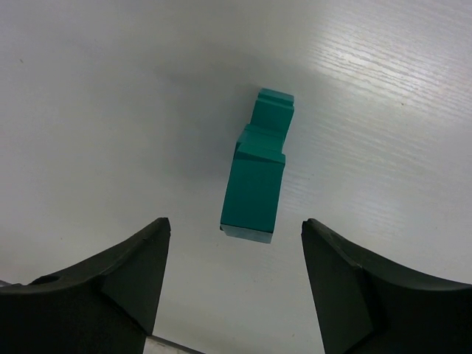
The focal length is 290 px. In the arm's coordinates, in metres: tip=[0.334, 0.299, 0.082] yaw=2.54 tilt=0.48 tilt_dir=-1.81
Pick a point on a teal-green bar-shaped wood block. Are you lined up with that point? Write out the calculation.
Teal-green bar-shaped wood block: pixel (254, 184)
Going straight down, the gripper lands at: (235, 222)
Error right in the image ~ 0.008 m
Error up in the image ~ 0.021 m
Image right, in the arm's axes = (cos(yaw), sin(yaw)) = (cos(2.54), sin(2.54)) = (-0.824, 0.566)
Image up, in the arm's axes = (-sin(yaw), cos(yaw)) = (-0.566, -0.824)
Move = error right * image right + error up * image up = 0.008 * (-0.824, 0.566) + 0.021 * (-0.566, -0.824) = (-0.018, -0.013) m
Goal = tip + move = (0.334, 0.299) + (-0.018, -0.013) = (0.316, 0.286) m
Distance to move = sqrt((-0.018)**2 + (-0.013)**2) = 0.022 m
Lined up (within 0.02 m)? 0.022 >= 0.02, so no
